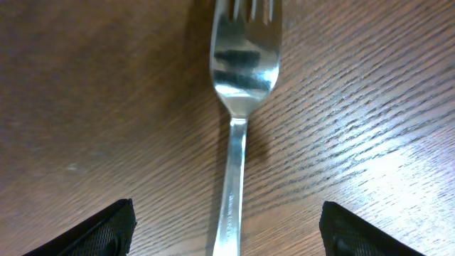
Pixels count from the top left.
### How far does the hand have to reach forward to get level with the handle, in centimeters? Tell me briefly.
Looks like 2.0 cm.

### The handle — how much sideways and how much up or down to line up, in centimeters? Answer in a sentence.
0.3 cm right and 3.6 cm down should do it.

